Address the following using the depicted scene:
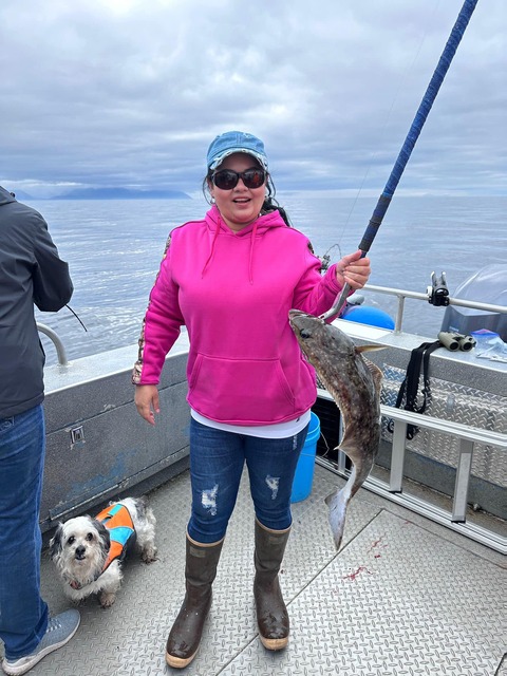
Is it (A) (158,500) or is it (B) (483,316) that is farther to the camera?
(B) (483,316)

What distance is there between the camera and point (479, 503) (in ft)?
11.3

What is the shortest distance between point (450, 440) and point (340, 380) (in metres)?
2.10

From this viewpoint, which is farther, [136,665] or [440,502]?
[440,502]

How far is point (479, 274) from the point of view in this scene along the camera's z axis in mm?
5711

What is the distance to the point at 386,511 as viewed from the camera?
3387 mm

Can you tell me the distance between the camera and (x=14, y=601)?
6.82 ft

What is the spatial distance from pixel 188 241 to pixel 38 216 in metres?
0.59

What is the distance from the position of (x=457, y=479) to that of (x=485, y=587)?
0.66 m

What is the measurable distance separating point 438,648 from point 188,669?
48.0 inches

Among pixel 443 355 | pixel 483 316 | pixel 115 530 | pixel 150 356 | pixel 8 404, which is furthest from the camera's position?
pixel 483 316

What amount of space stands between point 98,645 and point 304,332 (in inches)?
77.1

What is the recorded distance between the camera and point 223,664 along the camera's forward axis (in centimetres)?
228

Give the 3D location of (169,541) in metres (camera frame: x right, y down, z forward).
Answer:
(-0.55, 1.32, 3.14)

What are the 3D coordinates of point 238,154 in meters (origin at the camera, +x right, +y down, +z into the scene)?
(-0.06, -0.72, 1.88)

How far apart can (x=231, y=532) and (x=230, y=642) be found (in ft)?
2.75

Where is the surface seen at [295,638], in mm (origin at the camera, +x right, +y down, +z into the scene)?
(209, 1506, 2416)

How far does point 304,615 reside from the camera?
254 centimetres

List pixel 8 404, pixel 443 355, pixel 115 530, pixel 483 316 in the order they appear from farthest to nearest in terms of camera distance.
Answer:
pixel 483 316, pixel 443 355, pixel 115 530, pixel 8 404

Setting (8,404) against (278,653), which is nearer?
(8,404)

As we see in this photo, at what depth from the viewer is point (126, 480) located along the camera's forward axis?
3.35 meters

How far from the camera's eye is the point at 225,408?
199 centimetres

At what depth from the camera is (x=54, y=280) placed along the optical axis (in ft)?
6.68
